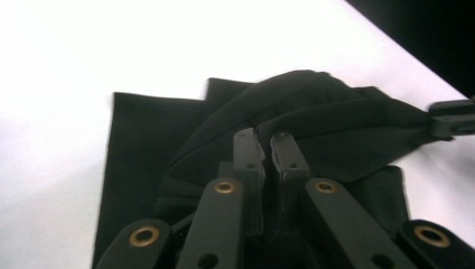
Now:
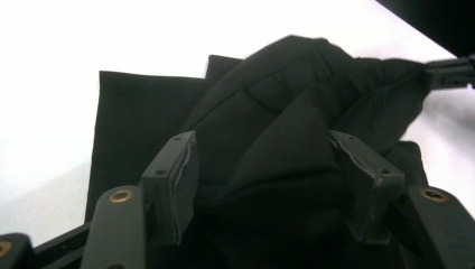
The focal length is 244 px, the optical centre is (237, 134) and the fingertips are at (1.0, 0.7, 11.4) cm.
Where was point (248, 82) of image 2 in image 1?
[252, 111]
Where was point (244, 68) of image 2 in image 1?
[249, 98]
